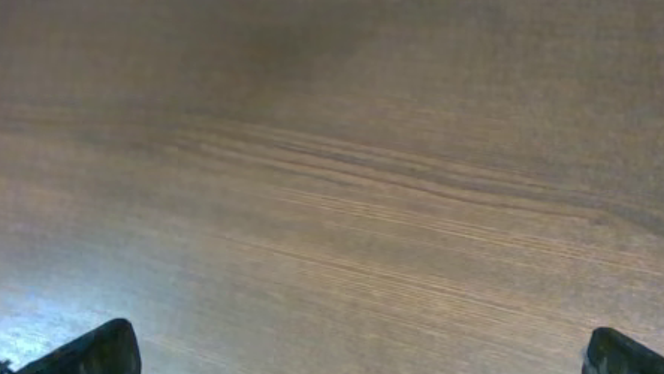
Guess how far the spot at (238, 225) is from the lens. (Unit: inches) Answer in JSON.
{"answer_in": 17.2}
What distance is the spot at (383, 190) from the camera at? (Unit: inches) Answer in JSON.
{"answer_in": 15.7}
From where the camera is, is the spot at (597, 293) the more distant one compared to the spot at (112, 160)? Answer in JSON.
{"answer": false}
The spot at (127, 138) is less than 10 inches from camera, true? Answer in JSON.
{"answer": false}
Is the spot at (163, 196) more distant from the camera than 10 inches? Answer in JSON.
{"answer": true}
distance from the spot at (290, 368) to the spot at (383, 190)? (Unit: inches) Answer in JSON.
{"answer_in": 6.4}
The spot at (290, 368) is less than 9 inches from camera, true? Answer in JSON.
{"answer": false}
